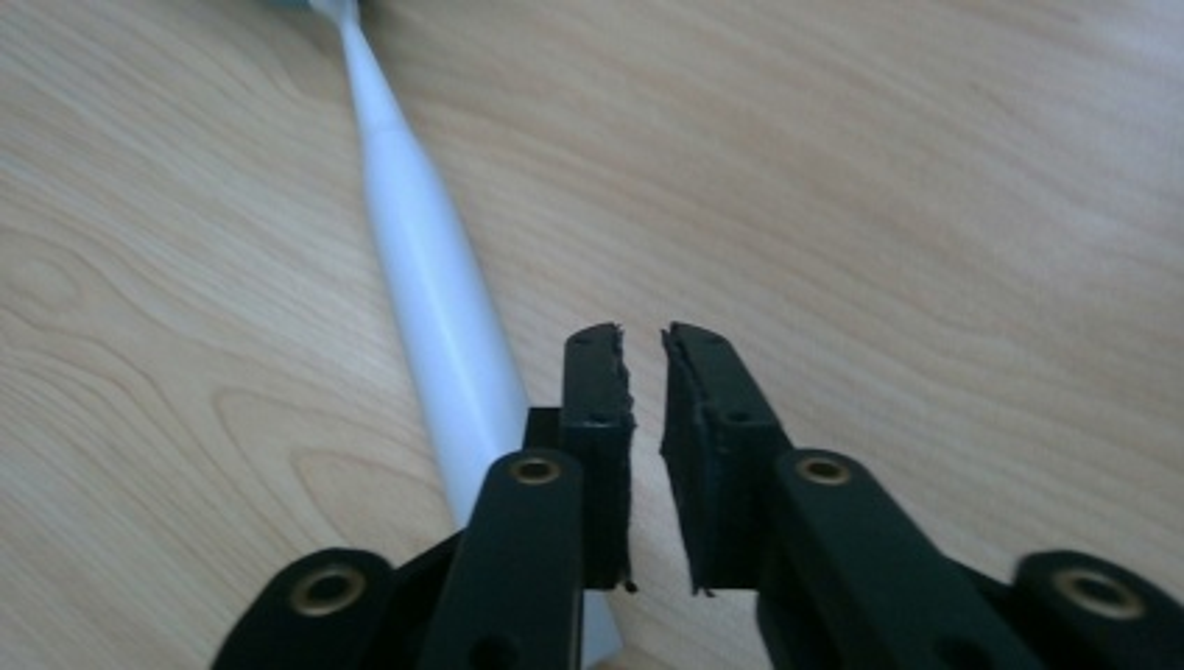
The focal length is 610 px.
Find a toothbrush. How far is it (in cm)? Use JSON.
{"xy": [470, 389], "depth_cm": 14.7}
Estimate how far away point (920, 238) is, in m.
0.185
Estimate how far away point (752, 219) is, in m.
0.186
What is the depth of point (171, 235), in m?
0.177
